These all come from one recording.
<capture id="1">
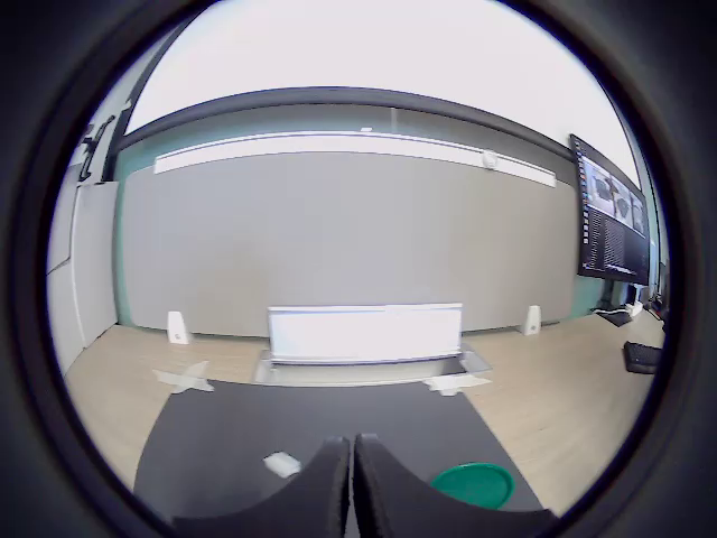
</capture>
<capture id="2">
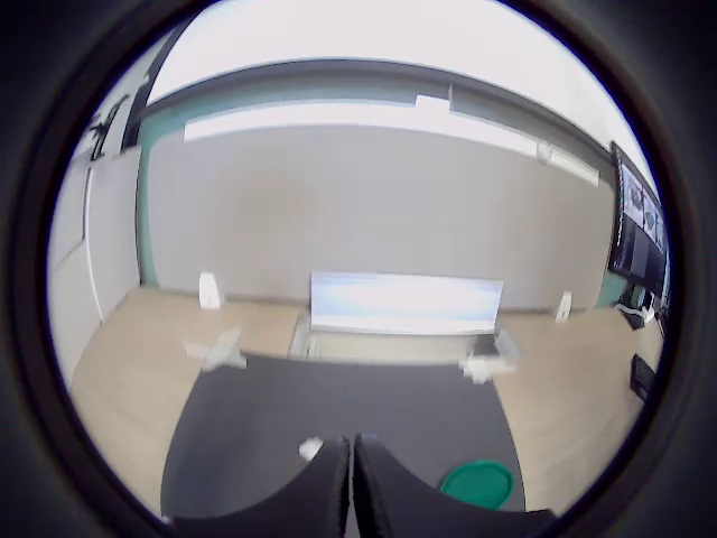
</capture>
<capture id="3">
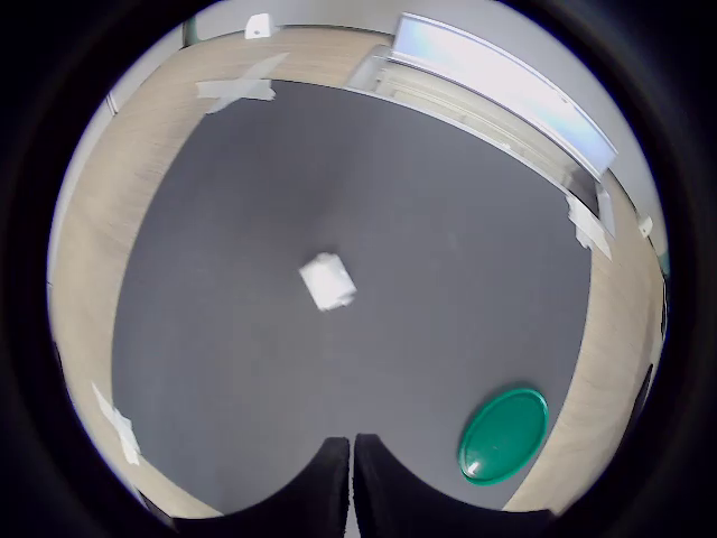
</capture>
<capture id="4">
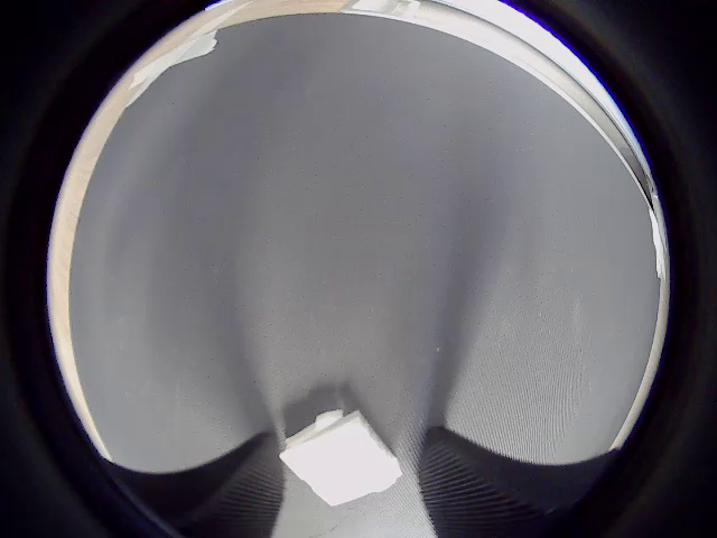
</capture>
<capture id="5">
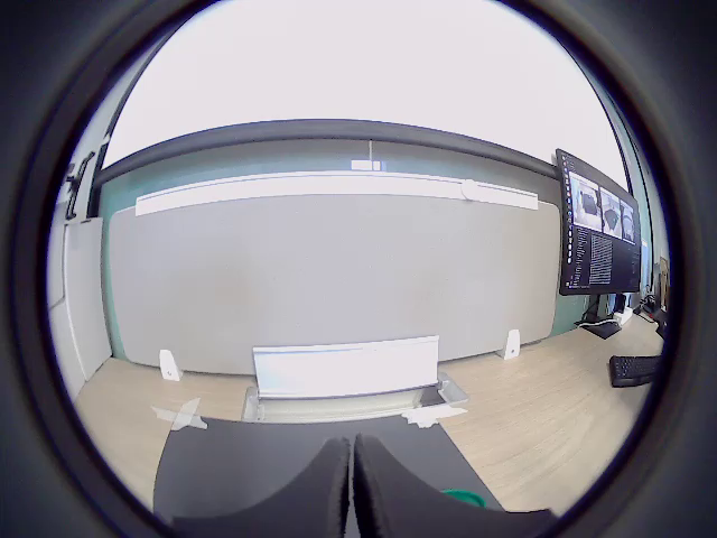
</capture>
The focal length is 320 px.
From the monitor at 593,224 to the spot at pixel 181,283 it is thirty-six inches.
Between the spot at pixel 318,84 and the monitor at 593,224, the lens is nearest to the spot at pixel 318,84.
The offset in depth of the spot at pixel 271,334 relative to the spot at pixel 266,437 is six inches.
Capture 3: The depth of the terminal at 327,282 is seven inches.
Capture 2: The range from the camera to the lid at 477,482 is nine inches.
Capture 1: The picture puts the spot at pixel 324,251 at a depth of nineteen inches.
